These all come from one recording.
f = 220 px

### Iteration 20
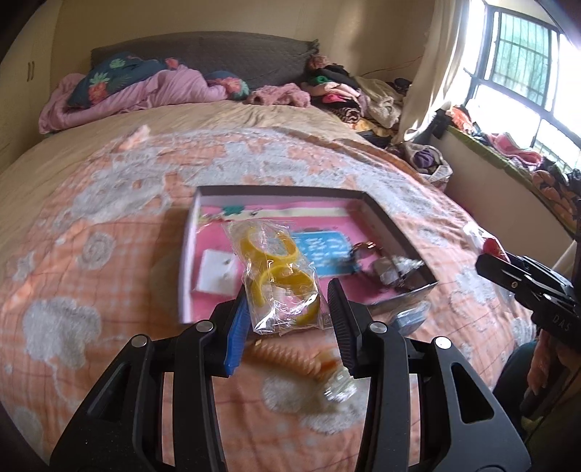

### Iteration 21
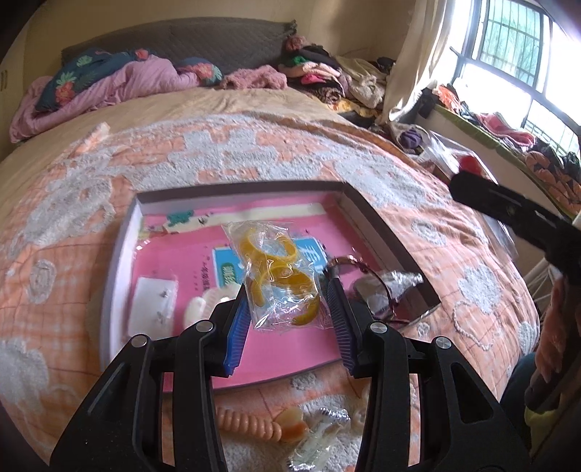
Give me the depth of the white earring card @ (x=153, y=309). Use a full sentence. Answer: The white earring card @ (x=153, y=309) sits 16 cm from the camera.
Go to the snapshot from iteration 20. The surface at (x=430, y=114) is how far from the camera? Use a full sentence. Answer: The range from the camera to the surface at (x=430, y=114) is 138 cm.
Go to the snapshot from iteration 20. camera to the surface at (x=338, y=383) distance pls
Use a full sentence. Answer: In camera coordinates, the surface at (x=338, y=383) has a depth of 16 cm.
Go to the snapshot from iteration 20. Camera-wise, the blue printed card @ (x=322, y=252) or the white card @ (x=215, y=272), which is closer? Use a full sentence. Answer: Looking at the blue printed card @ (x=322, y=252) and the white card @ (x=215, y=272), what sits nearer the lens is the white card.
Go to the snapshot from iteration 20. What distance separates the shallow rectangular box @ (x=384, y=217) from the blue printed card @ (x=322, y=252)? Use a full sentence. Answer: A straight line from the shallow rectangular box @ (x=384, y=217) to the blue printed card @ (x=322, y=252) would be 14 cm long.
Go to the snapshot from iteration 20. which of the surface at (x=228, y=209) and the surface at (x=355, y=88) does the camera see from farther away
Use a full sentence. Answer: Checking the surface at (x=228, y=209) against the surface at (x=355, y=88), the farther from the camera turns out to be the surface at (x=355, y=88).
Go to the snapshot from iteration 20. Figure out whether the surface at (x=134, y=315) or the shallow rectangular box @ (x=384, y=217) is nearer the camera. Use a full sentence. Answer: When the shallow rectangular box @ (x=384, y=217) and the surface at (x=134, y=315) are compared by distance to the camera, the closer is the surface at (x=134, y=315).
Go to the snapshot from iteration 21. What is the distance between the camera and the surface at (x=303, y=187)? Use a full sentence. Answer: From where the picture was taken, the surface at (x=303, y=187) is about 31 cm away.
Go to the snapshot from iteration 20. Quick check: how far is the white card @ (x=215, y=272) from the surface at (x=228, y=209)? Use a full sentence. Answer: The distance of the white card @ (x=215, y=272) from the surface at (x=228, y=209) is about 14 cm.
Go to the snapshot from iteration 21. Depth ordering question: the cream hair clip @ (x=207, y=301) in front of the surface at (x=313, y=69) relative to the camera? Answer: Yes.
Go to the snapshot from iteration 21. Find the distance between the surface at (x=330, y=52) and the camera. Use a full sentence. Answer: The range from the camera to the surface at (x=330, y=52) is 167 cm.
